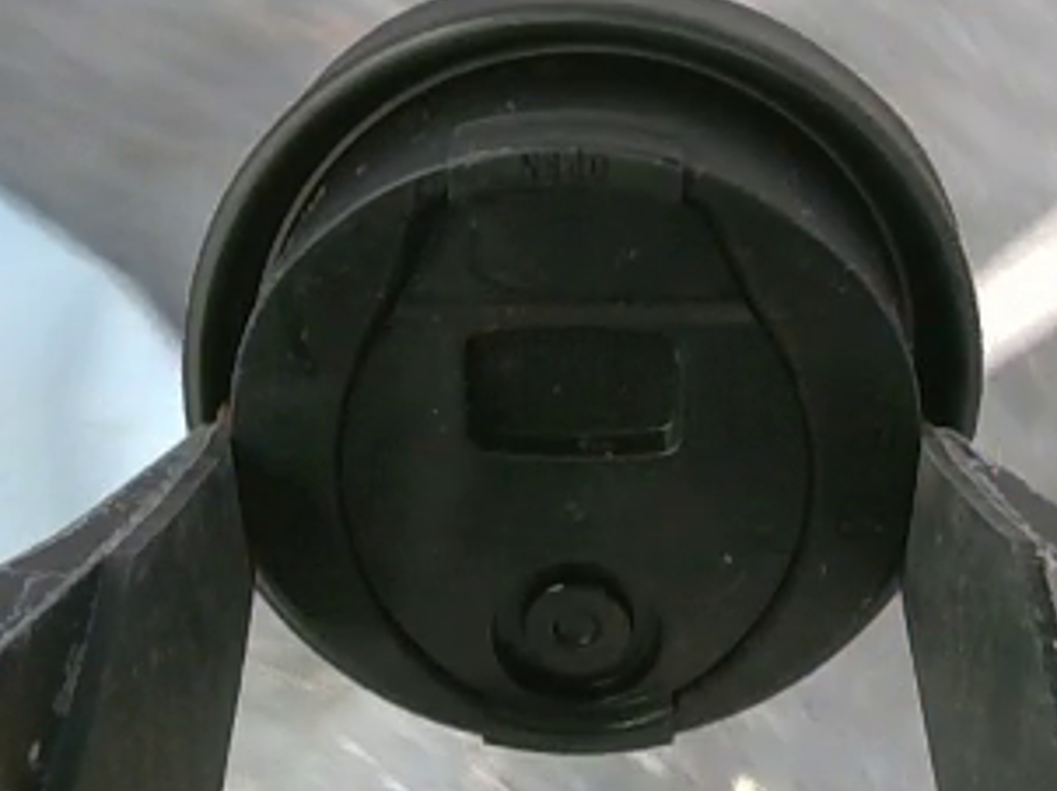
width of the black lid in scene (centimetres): 7.8
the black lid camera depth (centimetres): 13.2
